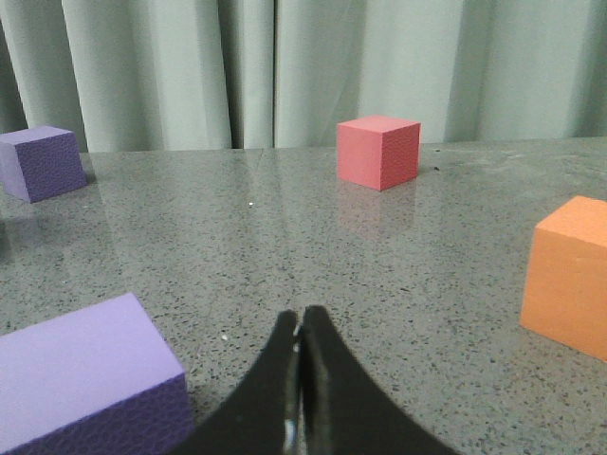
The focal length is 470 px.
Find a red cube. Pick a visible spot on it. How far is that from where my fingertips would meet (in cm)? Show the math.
Where the fingertips would meet: at (312, 344), depth ≈ 11.7 cm
Red cube: at (377, 150), depth ≈ 45.2 cm
Ahead = object depth - fingertip depth = 45.2 - 11.7 = 33.5 cm
Right of the fingertips ≈ 7.2 cm
Down from the fingertips ≈ -9.6 cm
Straight-line distance = √(ahead² + right² + down²) = √(33.5² + 7.2² + (-9.6)²) = 35.6 cm
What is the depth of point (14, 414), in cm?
13.8
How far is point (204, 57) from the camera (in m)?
0.583
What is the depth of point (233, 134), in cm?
66.4
